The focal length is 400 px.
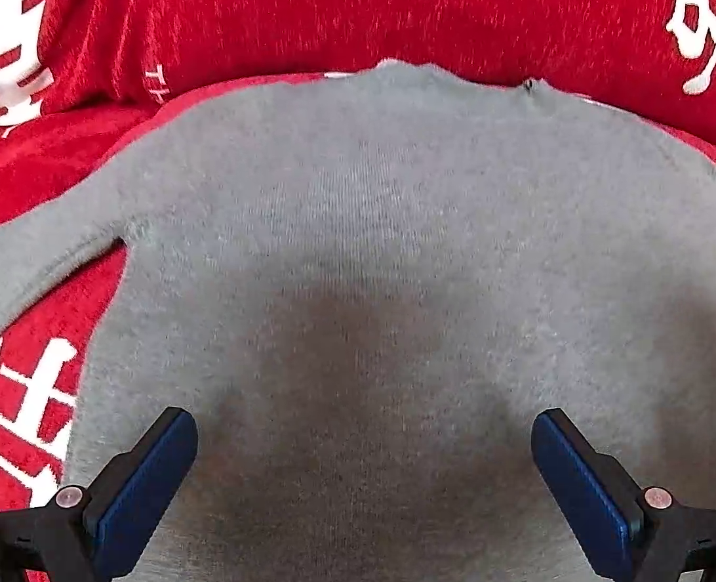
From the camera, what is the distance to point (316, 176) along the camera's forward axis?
21.8 centimetres

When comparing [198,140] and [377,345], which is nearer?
[377,345]

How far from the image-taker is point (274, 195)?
20.9cm

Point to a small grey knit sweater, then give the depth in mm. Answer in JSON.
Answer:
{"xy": [392, 253], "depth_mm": 183}

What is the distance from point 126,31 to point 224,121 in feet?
0.659

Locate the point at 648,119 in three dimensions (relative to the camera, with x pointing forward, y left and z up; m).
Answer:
(0.322, -0.311, 0.185)

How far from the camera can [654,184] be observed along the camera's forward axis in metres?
0.223

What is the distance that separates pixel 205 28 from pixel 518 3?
275 mm

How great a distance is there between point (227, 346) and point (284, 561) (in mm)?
85

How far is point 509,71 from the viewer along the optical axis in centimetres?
30.8

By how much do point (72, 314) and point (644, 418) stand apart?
0.898 ft

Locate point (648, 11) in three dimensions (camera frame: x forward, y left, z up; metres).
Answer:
(0.220, -0.253, 0.246)

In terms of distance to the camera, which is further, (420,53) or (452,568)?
(420,53)

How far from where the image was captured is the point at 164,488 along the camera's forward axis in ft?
0.278

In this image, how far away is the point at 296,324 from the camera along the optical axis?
161 millimetres

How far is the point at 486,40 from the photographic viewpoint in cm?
28.4

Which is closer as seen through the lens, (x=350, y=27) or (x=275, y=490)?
(x=275, y=490)

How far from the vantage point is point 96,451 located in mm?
127
